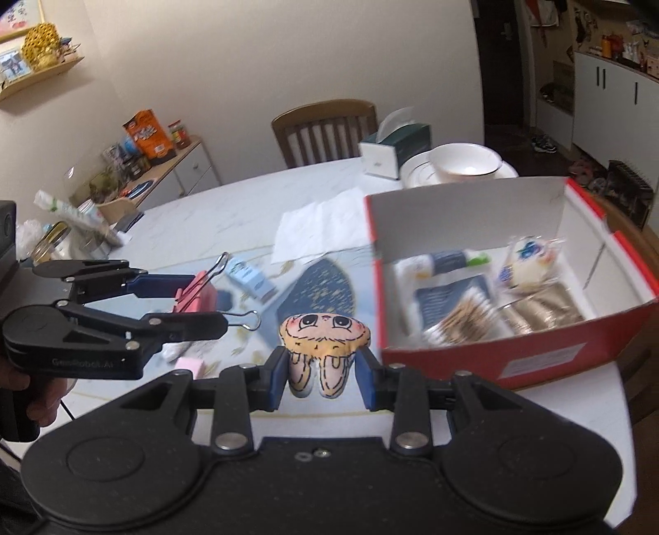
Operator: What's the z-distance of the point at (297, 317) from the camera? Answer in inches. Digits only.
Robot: 6.5
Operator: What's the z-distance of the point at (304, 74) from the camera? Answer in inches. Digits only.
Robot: 41.5
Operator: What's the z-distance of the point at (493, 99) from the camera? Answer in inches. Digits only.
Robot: 87.2
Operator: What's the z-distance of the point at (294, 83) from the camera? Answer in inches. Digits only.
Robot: 42.7
